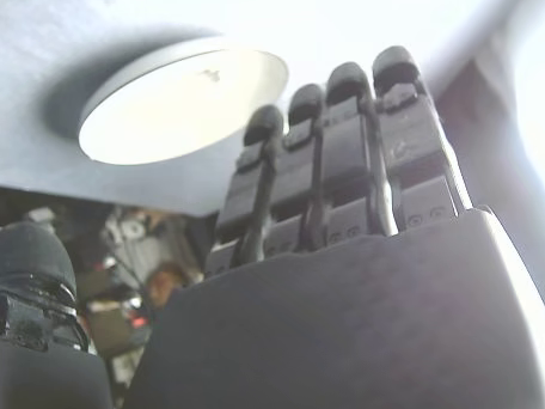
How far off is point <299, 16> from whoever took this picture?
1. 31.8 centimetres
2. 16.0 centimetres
1
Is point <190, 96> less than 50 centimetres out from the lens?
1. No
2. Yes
2
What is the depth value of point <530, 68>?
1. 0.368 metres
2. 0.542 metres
2
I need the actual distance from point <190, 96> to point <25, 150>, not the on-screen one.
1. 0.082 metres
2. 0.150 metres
2
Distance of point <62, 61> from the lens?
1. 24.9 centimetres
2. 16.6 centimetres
1
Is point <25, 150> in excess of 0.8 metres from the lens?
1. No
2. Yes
1
